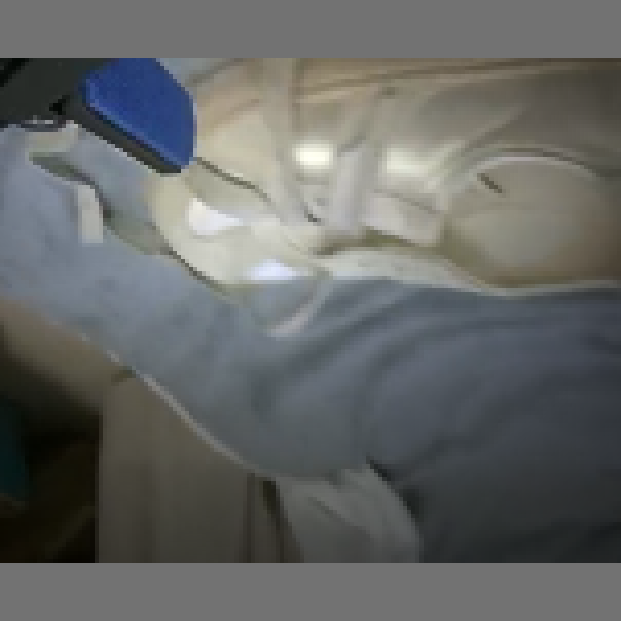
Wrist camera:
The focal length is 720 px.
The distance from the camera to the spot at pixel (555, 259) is 236 millimeters.
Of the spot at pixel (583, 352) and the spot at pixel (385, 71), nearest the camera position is the spot at pixel (385, 71).
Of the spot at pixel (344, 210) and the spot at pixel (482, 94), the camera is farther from the spot at pixel (344, 210).
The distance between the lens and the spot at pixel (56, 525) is 748 millimeters.
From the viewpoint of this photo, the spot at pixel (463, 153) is 214 millimeters away.
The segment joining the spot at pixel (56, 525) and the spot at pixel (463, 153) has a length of 692 millimeters.
